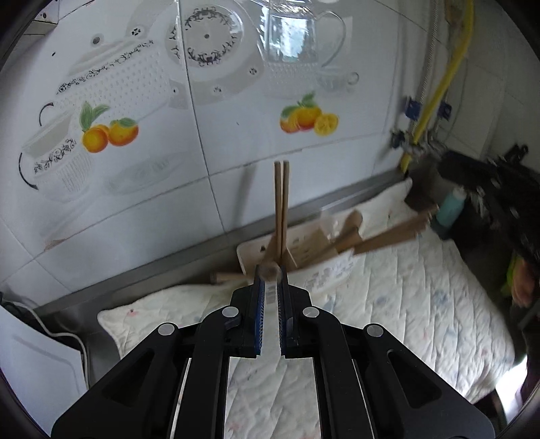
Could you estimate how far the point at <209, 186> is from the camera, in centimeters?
25.3 cm

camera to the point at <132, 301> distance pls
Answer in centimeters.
27.8 cm

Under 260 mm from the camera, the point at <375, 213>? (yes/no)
no

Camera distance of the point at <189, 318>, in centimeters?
32.4 cm

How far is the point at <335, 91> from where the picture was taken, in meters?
0.237 m

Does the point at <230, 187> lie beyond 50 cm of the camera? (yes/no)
no

